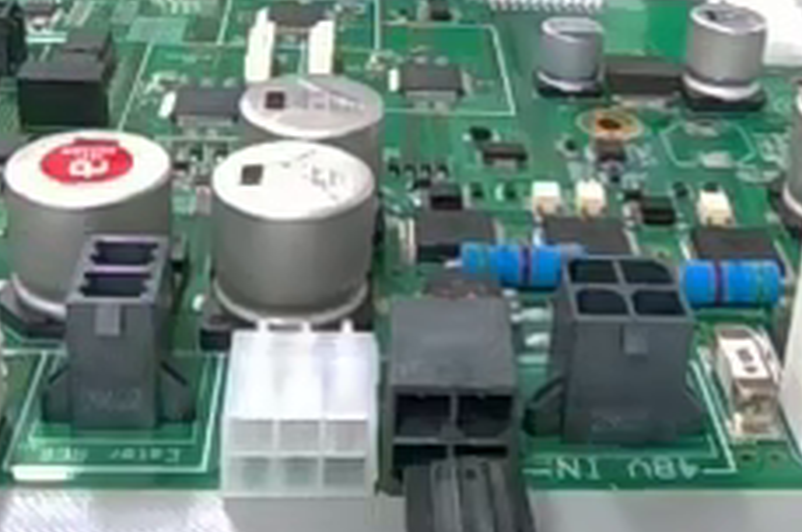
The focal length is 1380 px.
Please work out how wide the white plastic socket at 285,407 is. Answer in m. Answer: Just about 0.014 meters.
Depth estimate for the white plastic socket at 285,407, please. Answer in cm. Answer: Its depth is about 12.7 centimeters.
